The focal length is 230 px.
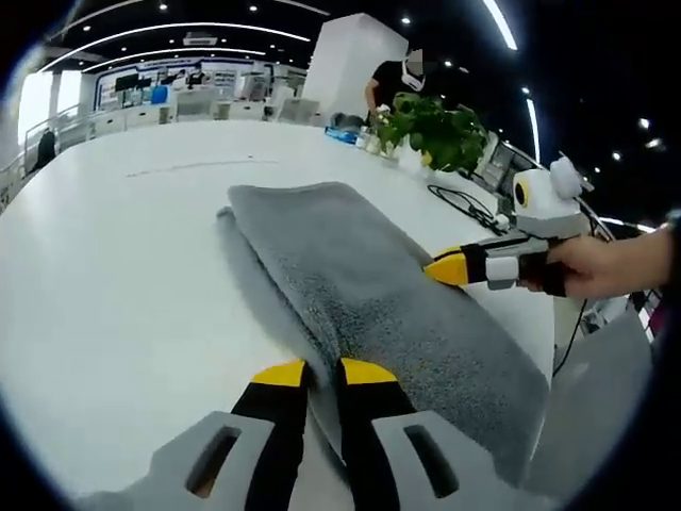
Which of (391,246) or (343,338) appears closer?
(343,338)

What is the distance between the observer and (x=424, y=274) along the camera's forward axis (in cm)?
19.9

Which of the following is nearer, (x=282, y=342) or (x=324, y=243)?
(x=282, y=342)

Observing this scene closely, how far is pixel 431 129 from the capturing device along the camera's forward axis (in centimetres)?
53.4

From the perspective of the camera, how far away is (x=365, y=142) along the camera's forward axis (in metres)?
0.749

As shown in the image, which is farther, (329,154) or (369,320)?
(329,154)

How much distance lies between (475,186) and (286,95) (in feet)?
9.267

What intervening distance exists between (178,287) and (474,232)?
50.6cm

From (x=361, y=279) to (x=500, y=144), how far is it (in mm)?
7467

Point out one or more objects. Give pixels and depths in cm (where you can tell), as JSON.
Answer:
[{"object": "counter", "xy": [128, 266]}, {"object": "black cable", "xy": [469, 204]}, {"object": "person", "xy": [397, 81]}, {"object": "towel", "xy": [374, 289], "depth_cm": 16.3}]

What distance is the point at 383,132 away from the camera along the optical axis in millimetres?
610

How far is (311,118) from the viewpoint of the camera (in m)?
2.477

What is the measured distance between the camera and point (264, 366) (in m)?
0.111

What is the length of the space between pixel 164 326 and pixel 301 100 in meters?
2.956

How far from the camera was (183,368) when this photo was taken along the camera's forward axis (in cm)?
9.3

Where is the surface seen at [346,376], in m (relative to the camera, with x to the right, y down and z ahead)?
(0.007, 0.052, 0.090)

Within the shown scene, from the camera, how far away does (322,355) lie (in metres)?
0.117

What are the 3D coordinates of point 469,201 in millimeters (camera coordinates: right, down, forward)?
(480, -197, 657)
